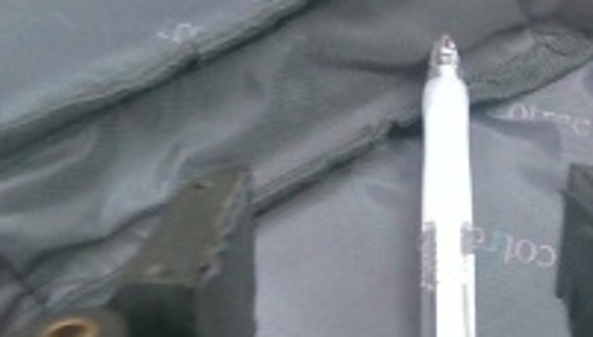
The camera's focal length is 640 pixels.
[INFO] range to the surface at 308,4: 15.8 centimetres
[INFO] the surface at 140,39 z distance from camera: 15.9 centimetres
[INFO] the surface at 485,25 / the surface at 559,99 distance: 2.8 centimetres
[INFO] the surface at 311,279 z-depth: 15.5 centimetres
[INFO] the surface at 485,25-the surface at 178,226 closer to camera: the surface at 178,226
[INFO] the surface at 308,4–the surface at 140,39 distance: 4.1 centimetres
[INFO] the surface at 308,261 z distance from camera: 15.7 centimetres
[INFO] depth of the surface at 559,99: 16.9 centimetres
